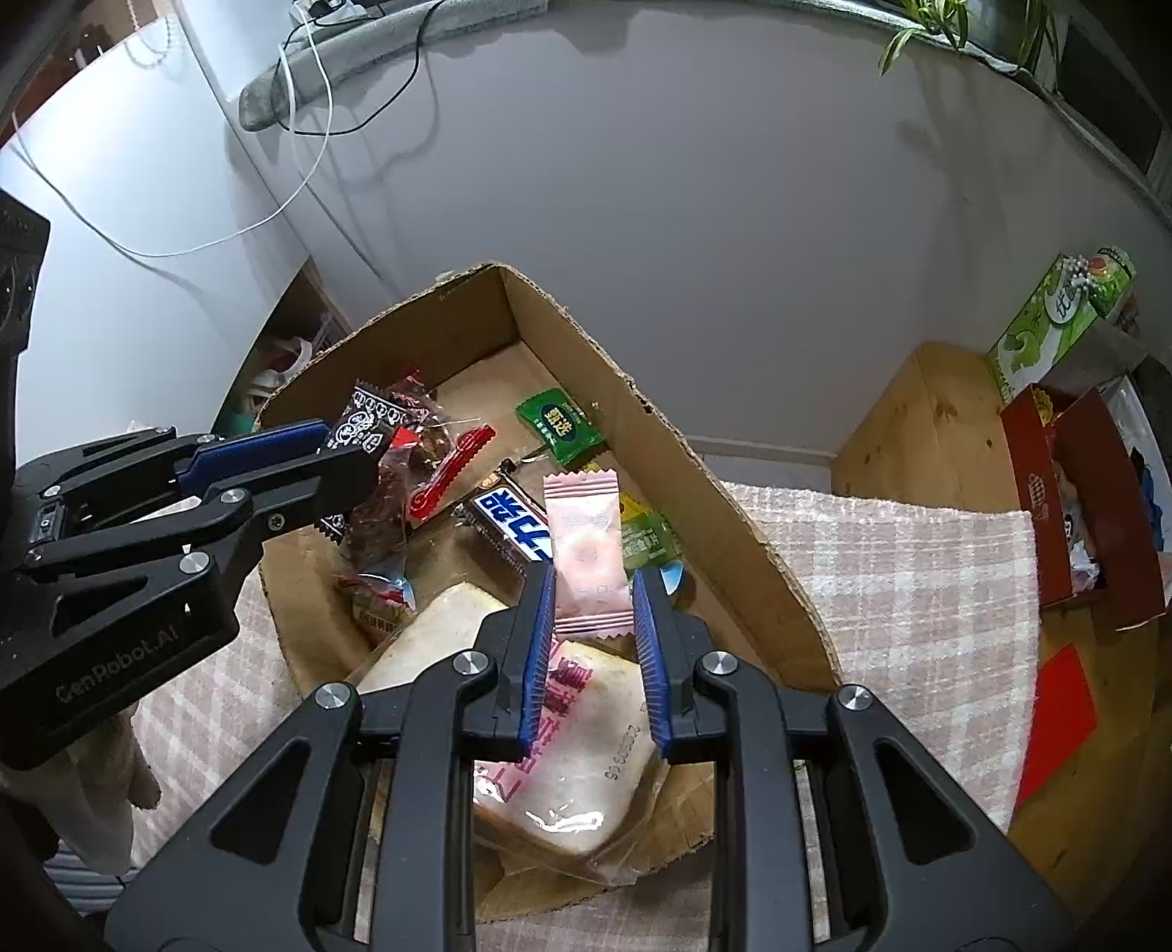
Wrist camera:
In top-left-origin pixel coordinates, is the y of the pink sachet seen at (592, 596) minus the y of the green candy packet seen at (551, 411) negative or positive?
positive
Reading the picture downward from its upper edge, which comes last, the green candy packet seen at (551, 411) or the pink sachet seen at (592, 596)?
the pink sachet
If a sensor reports each object's distance from the lens in meters, which reading would be lower, the pink sachet seen at (592, 596) or the green candy packet seen at (551, 411)?
the pink sachet
Sorting items by how far they are from the camera, closest first, does the green candy packet seen at (551, 411) come after the pink sachet seen at (592, 596)?
yes
